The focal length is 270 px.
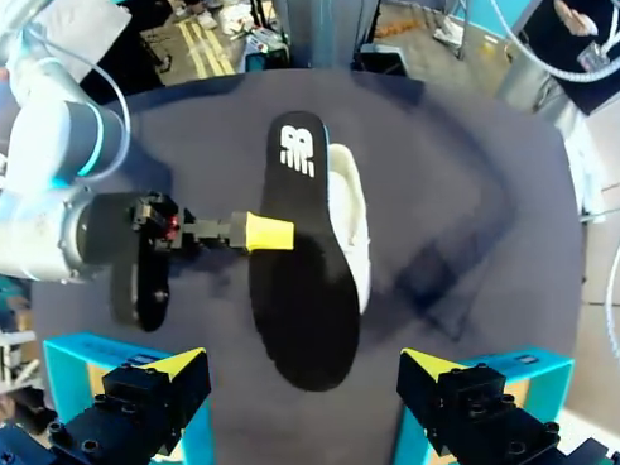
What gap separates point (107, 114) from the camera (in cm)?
25.9

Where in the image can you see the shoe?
(347, 224)

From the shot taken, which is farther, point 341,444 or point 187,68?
point 187,68

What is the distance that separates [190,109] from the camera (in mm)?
537

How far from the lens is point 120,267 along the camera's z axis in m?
0.162

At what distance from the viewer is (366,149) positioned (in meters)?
0.512

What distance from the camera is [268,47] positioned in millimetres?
1028

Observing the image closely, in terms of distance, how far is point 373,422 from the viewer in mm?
427

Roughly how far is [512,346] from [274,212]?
23.98 inches

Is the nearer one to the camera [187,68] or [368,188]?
[368,188]

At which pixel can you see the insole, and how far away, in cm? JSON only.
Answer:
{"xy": [306, 267], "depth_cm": 21.0}

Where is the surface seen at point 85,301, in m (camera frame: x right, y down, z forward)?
(-0.555, 0.157, 0.469)

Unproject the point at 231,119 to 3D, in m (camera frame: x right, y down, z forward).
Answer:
(-0.168, -0.248, 0.528)

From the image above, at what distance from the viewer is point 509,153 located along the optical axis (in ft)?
1.685

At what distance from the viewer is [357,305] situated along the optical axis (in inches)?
8.21

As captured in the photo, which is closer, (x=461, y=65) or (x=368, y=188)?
(x=368, y=188)

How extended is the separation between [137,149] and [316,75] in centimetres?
45.8

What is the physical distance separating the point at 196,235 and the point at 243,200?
321 millimetres

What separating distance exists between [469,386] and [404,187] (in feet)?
1.592
